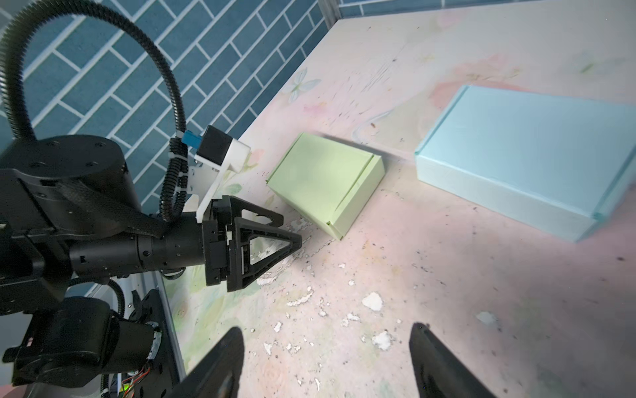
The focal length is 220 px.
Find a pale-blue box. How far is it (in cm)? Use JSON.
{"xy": [533, 155], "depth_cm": 19.8}
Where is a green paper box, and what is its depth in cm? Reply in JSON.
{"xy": [325, 177], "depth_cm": 30.2}
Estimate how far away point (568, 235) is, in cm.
18.9
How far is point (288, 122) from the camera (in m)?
0.488
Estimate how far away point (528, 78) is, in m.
0.279
